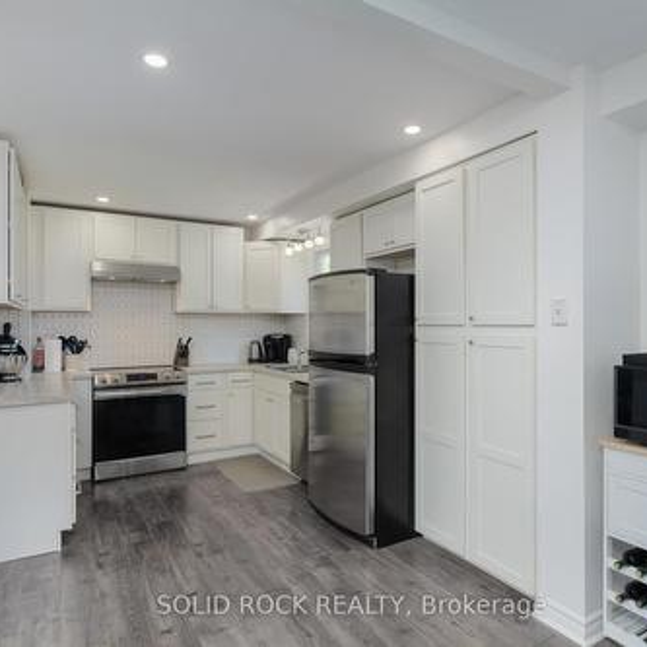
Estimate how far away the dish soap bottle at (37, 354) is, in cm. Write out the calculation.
Endpoints: (38, 336), (37, 372)
Physical size ~ 33.5 cm
Size in pixels = sqrt((38 - 37)**2 + (372 - 336)**2) = 36 px
Focal length ~ 490 px
Distance = focal length * physical size / size in pixels = 490 * 33.5 / 36 = 456.0 cm
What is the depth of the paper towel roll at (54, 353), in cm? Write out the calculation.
Endpoints: (53, 337), (53, 373)
Physical size ~ 32.8 cm
Size in pixels = 373 - 337 = 36 px
Distance = focal length * physical size / size in pixels = 490 * 32.8 / 36 = 446.4 cm
